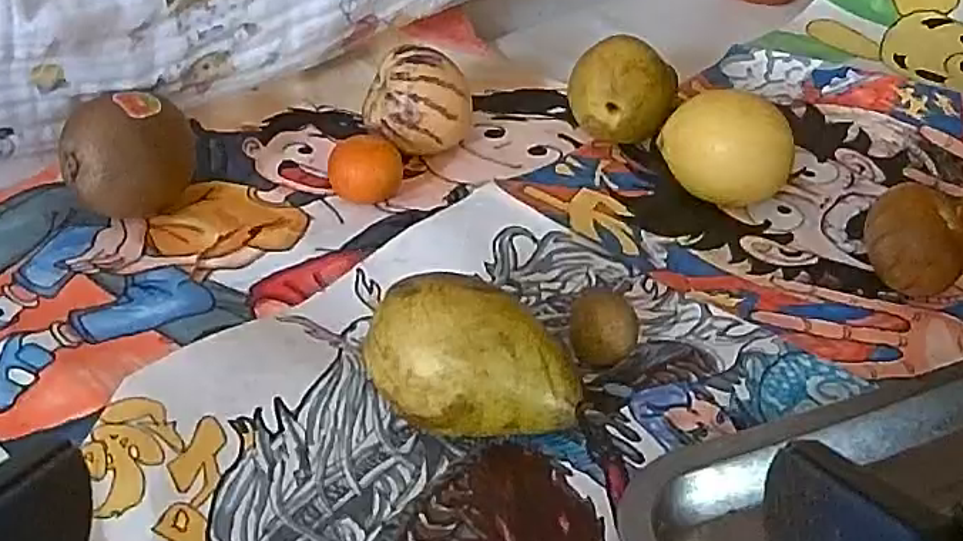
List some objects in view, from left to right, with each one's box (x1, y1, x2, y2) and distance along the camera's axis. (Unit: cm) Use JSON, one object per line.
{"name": "brown kiwi", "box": [58, 91, 195, 218], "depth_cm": 43.8}
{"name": "small orange fruit", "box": [326, 134, 405, 205], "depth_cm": 47.5}
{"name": "striped pepino melon", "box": [362, 44, 473, 157], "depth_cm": 49.8}
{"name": "green pear", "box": [363, 273, 580, 438], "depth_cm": 32.7}
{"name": "small brown fruit", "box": [567, 286, 640, 369], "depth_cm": 38.0}
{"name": "green pear", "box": [567, 34, 680, 144], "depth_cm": 51.2}
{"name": "yellow round fruit", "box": [658, 88, 795, 206], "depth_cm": 47.3}

